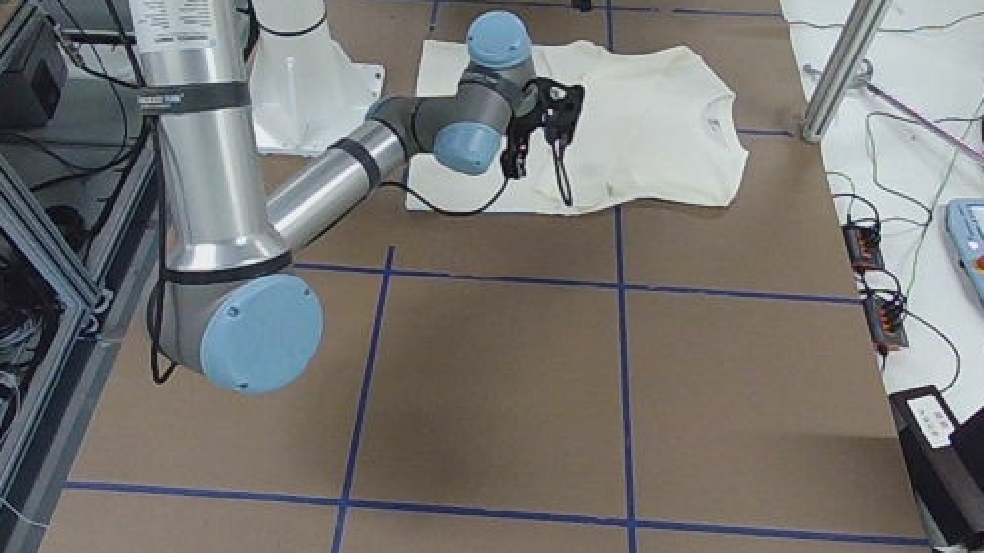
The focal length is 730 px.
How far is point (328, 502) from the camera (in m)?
1.02
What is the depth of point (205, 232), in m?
0.65
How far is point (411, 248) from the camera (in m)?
1.28
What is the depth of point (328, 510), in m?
1.02
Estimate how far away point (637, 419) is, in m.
1.10
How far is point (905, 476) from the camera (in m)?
1.05
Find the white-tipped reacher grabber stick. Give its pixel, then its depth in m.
(865, 74), 1.696 m
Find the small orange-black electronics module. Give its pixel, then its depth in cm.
(863, 244), 137.8 cm
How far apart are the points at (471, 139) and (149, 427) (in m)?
0.65
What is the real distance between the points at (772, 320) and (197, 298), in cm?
90.9
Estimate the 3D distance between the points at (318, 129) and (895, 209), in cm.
116.7
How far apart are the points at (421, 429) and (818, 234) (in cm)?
78.2
